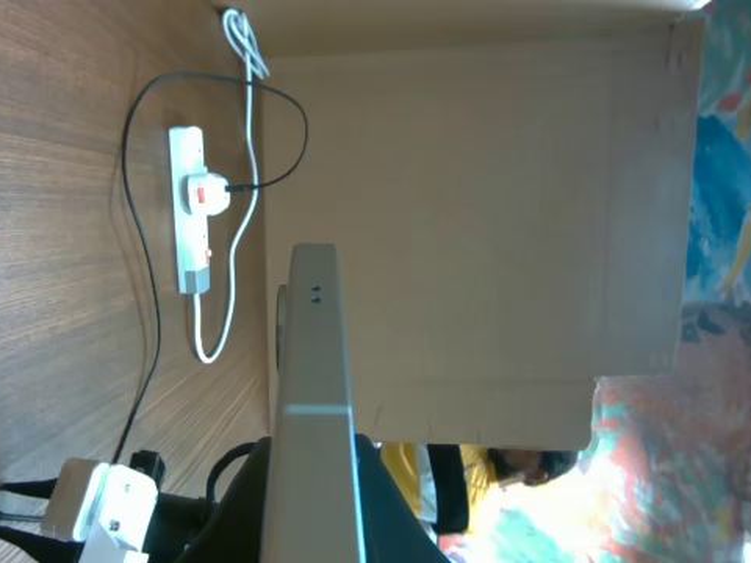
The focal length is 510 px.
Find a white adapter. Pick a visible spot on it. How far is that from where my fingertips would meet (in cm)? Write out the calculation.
Where the fingertips would meet: pixel (307, 462), depth ≈ 9.5 cm
White adapter: pixel (202, 197), depth ≈ 59.2 cm
Ahead = object depth - fingertip depth = 59.2 - 9.5 = 49.7 cm
Right of the fingertips ≈ -12.7 cm
Down from the fingertips ≈ -13.3 cm
Straight-line distance = √(ahead² + right² + down²) = √(49.7² + (-12.7)² + (-13.3)²) = 53.0 cm
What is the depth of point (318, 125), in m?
0.968
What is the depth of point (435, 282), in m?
0.988
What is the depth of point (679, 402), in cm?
233.9
